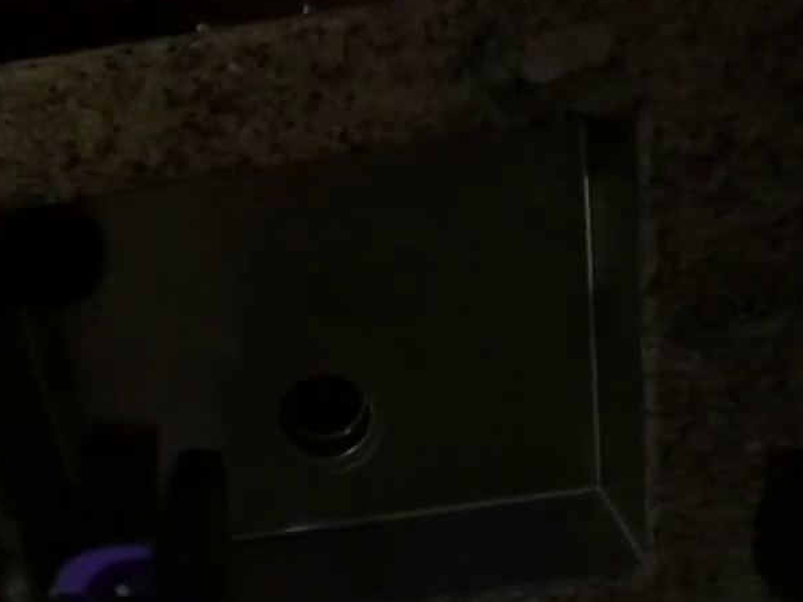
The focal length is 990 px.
Input: For a two-finger grasp, how wide is the round dark drain in centimetres?
Output: 8.4
Input: What's the distance between the round dark drain near (329, 415) and the speckled stone counter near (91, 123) in centimetres?
Output: 38.2
Input: Which is at less depth: the speckled stone counter or the round dark drain?
Output: speckled stone counter
Input: Estimate how far from the lens the rectangular grey metal sink basin is. Measure in centimetres.
Output: 87.3
